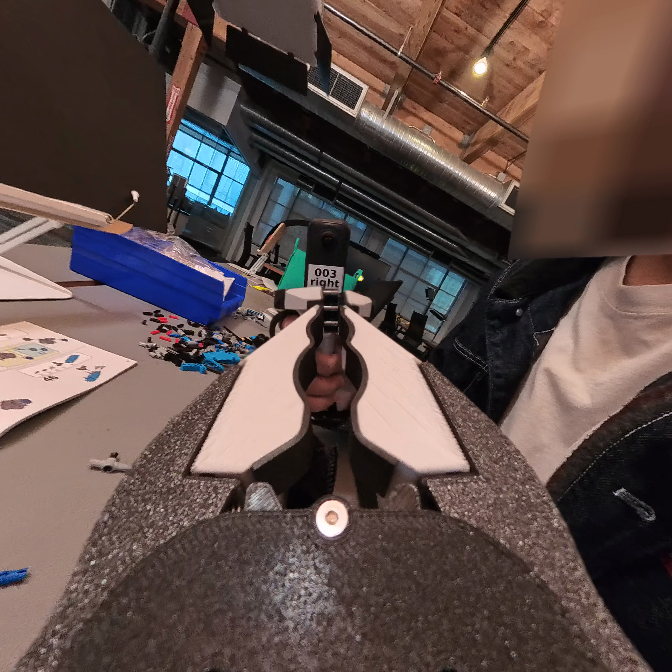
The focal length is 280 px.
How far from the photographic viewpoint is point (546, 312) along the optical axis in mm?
315

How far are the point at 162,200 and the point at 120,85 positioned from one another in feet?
0.523

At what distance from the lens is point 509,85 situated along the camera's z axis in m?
2.898

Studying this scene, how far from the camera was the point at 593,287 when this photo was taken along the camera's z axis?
0.988ft

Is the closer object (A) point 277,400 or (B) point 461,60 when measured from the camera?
(A) point 277,400

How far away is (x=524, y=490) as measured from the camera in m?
0.060

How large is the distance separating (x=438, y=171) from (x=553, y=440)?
3.999m

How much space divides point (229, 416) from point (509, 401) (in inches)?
13.04

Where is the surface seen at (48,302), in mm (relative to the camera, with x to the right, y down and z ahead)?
(-399, -46, 390)

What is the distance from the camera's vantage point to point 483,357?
347 millimetres

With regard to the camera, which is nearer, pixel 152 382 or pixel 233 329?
pixel 152 382

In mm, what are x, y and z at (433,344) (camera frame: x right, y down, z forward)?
(1604, 141, 4624)

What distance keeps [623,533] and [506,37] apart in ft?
12.571

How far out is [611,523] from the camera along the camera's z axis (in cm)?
19.8

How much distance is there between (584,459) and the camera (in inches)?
8.84

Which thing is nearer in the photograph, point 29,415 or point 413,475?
point 413,475

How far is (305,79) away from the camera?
2.485 ft
